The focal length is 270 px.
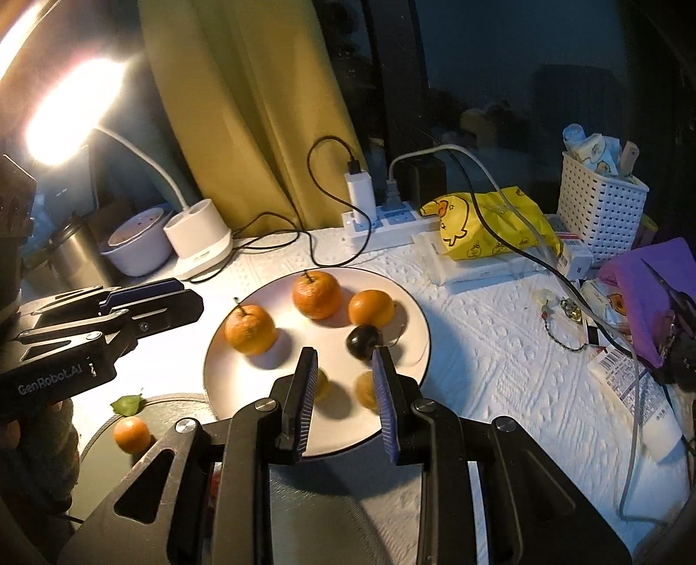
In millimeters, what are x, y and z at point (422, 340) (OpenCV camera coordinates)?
(56, 40, 185)

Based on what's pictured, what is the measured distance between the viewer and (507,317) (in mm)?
207

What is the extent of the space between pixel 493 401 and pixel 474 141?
385 mm

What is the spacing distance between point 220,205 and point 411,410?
0.411 m

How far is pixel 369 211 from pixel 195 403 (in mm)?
281

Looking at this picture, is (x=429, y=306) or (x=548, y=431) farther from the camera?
(x=429, y=306)

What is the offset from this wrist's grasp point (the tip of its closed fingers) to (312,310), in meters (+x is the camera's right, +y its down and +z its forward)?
(-0.028, -0.014, 0.098)

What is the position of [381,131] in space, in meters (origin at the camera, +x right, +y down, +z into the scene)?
(0.054, -0.221, 0.340)

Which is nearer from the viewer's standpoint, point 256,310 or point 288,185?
point 256,310

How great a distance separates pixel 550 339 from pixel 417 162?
0.235 m

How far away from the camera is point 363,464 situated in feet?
0.468

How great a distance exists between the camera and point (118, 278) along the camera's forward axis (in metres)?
0.359

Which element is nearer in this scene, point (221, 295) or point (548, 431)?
point (548, 431)

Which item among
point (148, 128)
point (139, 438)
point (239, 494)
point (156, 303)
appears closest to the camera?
point (239, 494)

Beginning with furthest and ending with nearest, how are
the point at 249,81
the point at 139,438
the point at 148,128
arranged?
the point at 148,128
the point at 249,81
the point at 139,438

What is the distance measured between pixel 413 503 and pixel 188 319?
169 millimetres

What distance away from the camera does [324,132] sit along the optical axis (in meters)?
0.286

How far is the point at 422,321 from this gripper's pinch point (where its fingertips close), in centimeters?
8.6

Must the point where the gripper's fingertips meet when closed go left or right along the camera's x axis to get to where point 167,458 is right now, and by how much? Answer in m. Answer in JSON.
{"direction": "left", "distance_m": 0.050}

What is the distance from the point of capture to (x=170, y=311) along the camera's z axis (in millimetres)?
118

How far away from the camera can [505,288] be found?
23.3 centimetres

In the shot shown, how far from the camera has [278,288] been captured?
0.258 metres

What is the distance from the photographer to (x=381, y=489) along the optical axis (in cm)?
12.8

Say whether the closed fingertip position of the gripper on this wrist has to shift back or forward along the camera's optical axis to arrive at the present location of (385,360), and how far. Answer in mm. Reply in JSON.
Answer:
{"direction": "back", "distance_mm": 21}

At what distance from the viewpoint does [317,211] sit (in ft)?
1.240

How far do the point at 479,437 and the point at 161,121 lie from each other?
0.484m

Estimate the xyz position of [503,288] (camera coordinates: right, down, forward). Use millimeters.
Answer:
(159, 4, 234)
